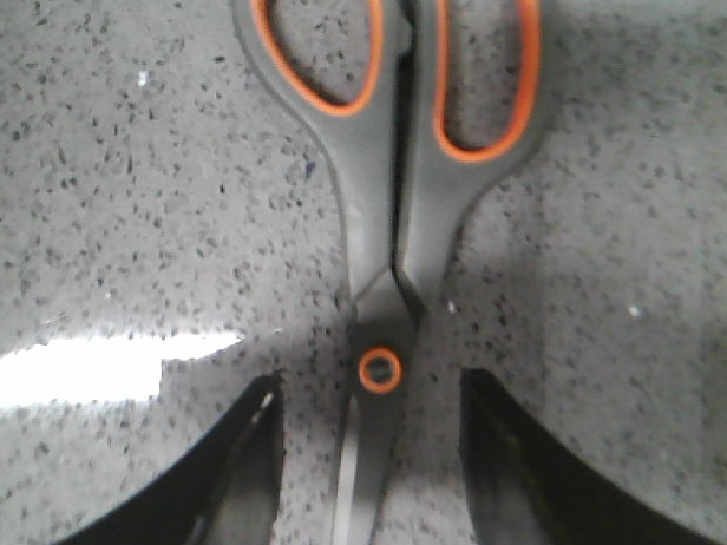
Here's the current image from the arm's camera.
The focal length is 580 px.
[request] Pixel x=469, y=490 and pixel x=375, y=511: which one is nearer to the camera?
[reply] pixel x=469, y=490
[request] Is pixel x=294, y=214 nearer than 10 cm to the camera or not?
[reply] no
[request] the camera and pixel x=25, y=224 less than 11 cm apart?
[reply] no
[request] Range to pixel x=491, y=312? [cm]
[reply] 14.9 cm
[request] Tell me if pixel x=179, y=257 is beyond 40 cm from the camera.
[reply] no
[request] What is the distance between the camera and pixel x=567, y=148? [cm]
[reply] 14.7 cm
